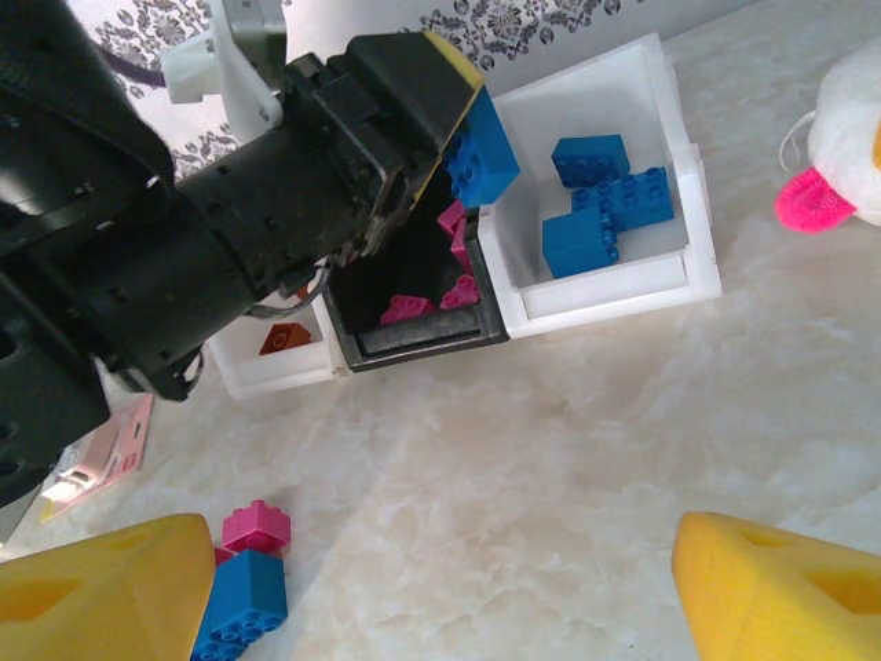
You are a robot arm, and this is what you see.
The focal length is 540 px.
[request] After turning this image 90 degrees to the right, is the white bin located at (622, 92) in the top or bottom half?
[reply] bottom
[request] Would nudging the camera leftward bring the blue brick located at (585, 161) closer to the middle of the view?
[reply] no
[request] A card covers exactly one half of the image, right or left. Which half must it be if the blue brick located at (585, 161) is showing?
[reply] left
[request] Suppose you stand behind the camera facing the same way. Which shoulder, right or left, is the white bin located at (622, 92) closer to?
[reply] right
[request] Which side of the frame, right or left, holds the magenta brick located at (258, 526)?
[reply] left
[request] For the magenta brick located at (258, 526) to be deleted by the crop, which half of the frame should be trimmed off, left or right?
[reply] left
